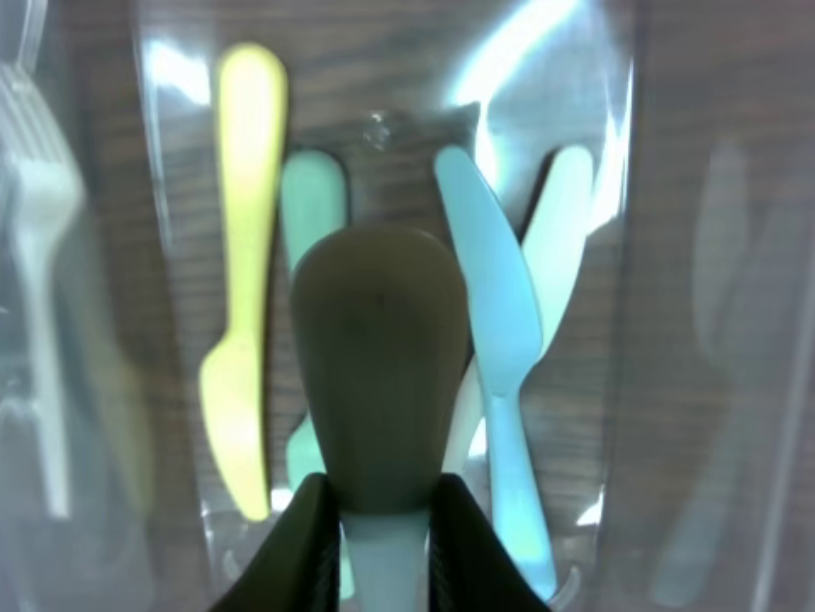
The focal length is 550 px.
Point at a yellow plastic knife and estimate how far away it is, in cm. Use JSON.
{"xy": [253, 92], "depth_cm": 17.6}
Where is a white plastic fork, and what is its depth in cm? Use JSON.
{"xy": [38, 158], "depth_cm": 18.7}
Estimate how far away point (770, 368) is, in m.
0.191
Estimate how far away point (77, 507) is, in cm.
23.9
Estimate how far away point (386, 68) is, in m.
0.179
